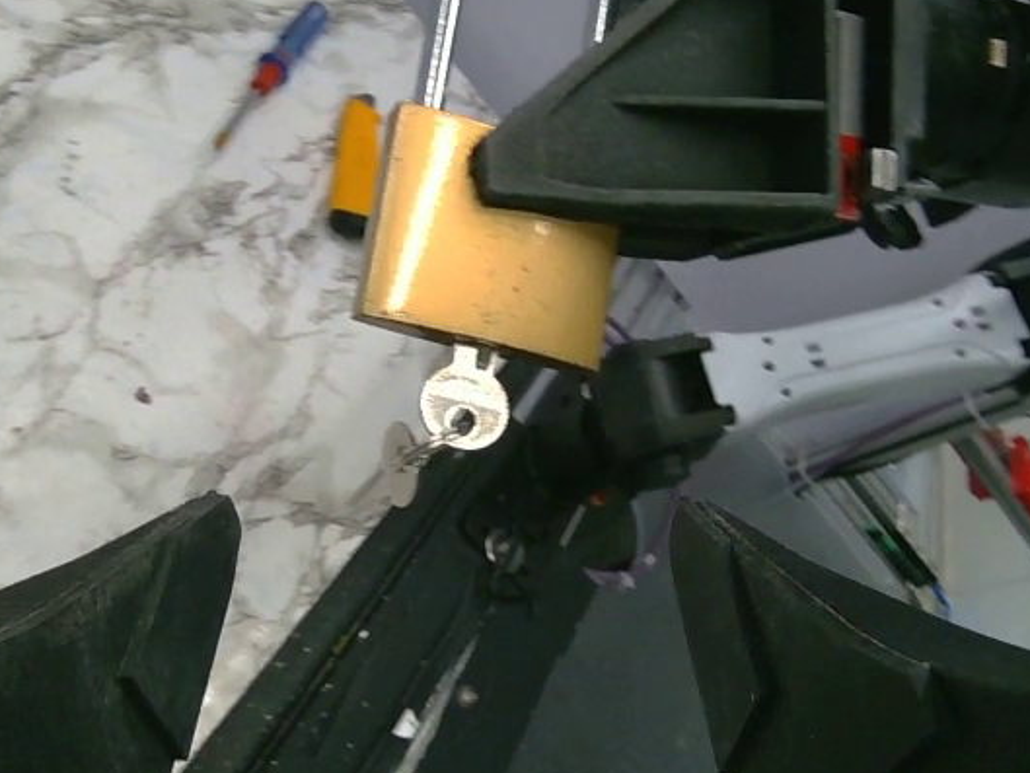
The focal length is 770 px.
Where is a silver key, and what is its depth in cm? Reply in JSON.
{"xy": [466, 400], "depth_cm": 16.0}
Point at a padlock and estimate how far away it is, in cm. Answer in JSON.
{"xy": [462, 269], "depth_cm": 15.5}
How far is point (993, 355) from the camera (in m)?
0.45
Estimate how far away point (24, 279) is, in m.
0.38
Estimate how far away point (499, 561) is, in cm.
49.8
